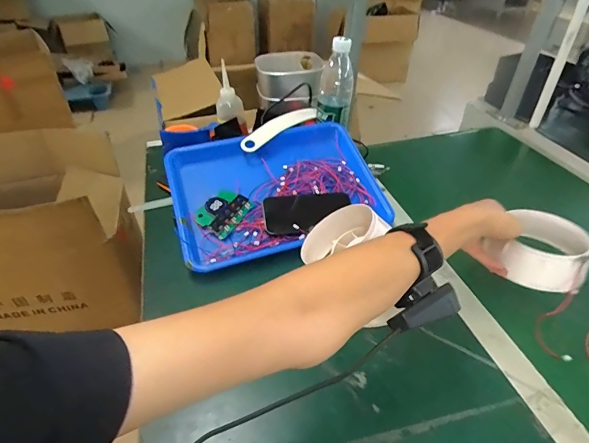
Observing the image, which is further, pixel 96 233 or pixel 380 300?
pixel 96 233

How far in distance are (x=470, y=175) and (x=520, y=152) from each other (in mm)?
129

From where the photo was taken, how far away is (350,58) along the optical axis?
694 millimetres

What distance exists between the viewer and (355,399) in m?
0.41

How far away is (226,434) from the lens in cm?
38.5

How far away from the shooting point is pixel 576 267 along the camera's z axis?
46.5cm

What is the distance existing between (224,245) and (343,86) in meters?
0.38

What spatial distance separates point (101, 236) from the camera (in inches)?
44.15

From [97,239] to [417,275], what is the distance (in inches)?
40.38

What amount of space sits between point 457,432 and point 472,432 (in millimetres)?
15

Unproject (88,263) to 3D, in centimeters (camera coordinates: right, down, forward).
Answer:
(-63.1, 13.0, 118.0)

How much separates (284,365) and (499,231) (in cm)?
32.0

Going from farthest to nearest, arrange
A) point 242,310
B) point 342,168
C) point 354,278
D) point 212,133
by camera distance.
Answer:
1. point 212,133
2. point 342,168
3. point 354,278
4. point 242,310

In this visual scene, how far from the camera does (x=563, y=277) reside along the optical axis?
47.0 cm

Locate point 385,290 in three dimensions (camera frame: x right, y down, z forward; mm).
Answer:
(77, 58, 324)

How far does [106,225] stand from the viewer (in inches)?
43.31

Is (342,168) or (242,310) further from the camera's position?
(342,168)

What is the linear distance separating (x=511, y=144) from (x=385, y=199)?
0.52 metres

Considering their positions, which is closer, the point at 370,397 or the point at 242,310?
the point at 242,310

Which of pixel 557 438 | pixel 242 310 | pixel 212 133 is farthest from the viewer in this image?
pixel 212 133

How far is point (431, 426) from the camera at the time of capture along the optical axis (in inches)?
15.35

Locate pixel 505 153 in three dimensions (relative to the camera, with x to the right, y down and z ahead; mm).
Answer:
(531, -171, 959)

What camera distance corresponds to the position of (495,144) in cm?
95.9
